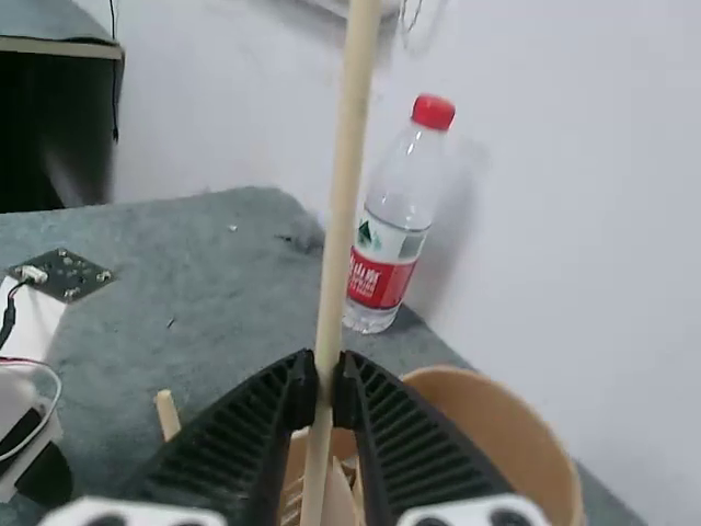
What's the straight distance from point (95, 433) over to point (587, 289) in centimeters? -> 36.2 centimetres.
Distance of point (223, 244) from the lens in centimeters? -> 51.7 centimetres.
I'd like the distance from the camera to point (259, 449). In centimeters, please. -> 9.0 centimetres.
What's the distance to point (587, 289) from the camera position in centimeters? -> 37.6 centimetres.
